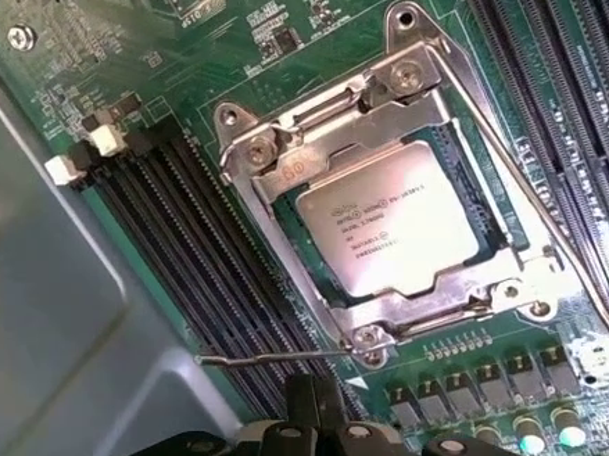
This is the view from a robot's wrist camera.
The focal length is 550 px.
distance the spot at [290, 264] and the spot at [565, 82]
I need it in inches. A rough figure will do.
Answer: Approximately 4 in.
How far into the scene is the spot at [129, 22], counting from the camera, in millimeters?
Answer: About 155 mm.
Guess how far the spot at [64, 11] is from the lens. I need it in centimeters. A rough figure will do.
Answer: About 16 cm from the camera.
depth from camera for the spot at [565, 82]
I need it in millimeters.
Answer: That's 138 mm.
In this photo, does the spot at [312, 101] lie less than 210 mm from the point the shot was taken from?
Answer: Yep
